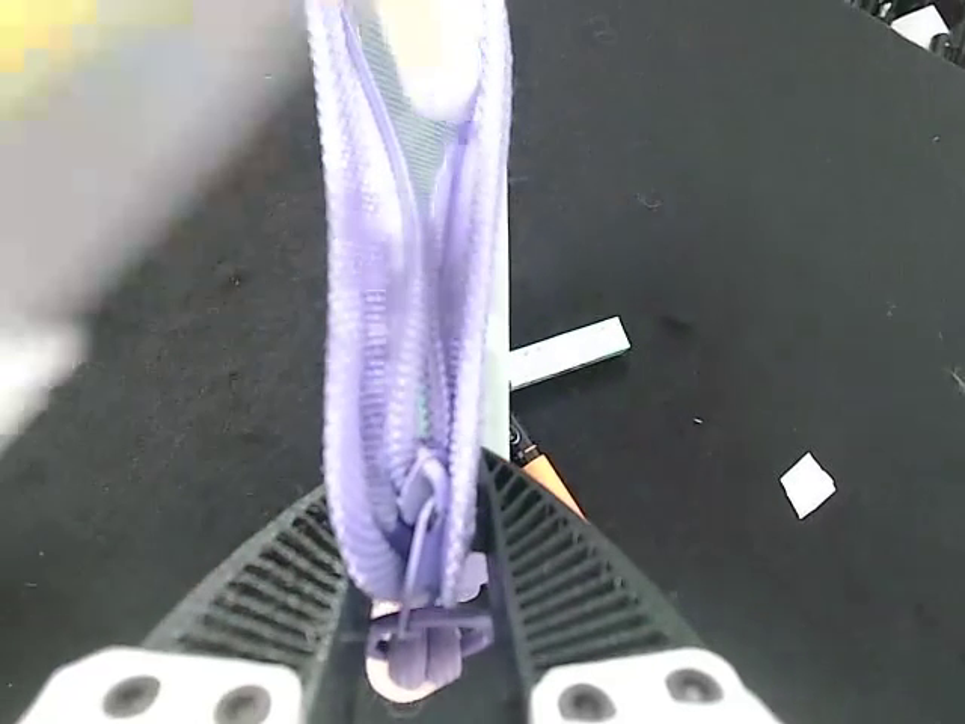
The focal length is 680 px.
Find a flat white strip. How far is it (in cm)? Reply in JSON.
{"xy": [569, 350], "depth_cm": 31.0}
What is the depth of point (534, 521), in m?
0.11
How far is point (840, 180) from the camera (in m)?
0.36
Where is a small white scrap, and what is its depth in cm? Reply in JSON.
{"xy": [808, 486], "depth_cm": 31.7}
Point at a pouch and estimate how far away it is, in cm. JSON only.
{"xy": [415, 285], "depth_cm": 10.7}
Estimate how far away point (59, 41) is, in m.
0.33
